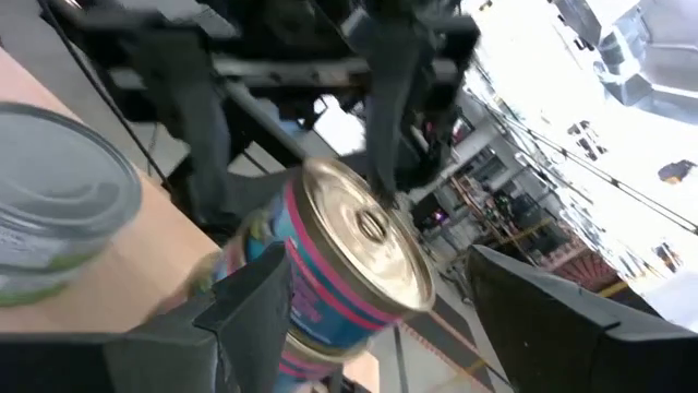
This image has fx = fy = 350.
Who's closer to the camera, the spot at 92,198 or the spot at 446,235?
Answer: The spot at 92,198.
Who's closer to the camera, the spot at 65,132 or the spot at 629,251?
Answer: The spot at 65,132.
Who's closer to the camera, the spot at 505,265 or the spot at 664,168?
Answer: The spot at 505,265.
What's the distance from my viewpoint to the spot at 611,150? No need to be exact.
Answer: 12 feet.
how far is it the spot at 446,235 to the spot at 629,251
No need to be exact.
Answer: 6 feet.
what is distance between the spot at 664,168 and the spot at 92,198
No need to be exact.
Answer: 14 feet.
Using depth, how far is the spot at 65,132 from the spot at 611,150? No need to be exact.
Answer: 15 feet.
